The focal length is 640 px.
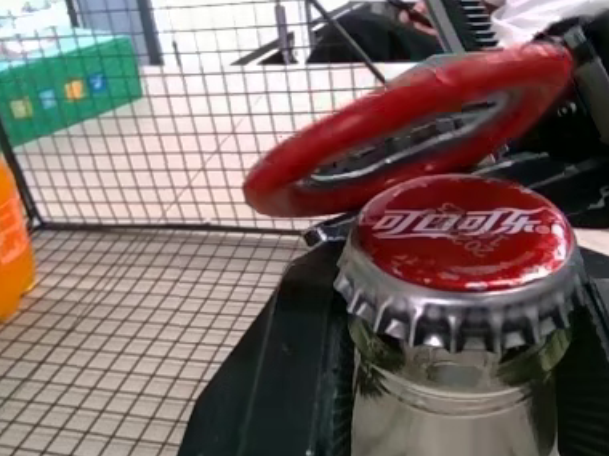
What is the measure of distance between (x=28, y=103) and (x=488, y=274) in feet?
1.95

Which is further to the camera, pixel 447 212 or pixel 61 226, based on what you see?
pixel 61 226

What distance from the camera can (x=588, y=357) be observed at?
0.228ft

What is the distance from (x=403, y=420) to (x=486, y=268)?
0.077 feet

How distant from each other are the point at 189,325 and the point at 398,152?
265 mm

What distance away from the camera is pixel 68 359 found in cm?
33.4

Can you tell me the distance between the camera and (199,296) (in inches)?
14.42

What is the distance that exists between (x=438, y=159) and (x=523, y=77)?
0.106 ft

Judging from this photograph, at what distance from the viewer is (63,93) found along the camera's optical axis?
61.5 centimetres

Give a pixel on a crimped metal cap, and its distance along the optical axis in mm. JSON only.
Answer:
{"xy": [460, 260], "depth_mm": 71}

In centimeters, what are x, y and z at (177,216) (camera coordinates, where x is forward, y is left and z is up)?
(45.2, 8.6, 0.8)

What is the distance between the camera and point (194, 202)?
0.47 meters

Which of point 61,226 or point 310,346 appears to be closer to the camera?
point 310,346

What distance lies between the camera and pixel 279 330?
74 millimetres

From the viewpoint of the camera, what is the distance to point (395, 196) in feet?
0.29

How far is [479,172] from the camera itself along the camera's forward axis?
135 millimetres

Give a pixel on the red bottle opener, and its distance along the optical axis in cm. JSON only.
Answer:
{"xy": [411, 125], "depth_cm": 6.8}

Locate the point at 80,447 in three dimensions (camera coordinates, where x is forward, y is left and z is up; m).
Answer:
(0.280, 0.093, -0.092)

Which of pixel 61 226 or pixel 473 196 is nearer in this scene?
pixel 473 196
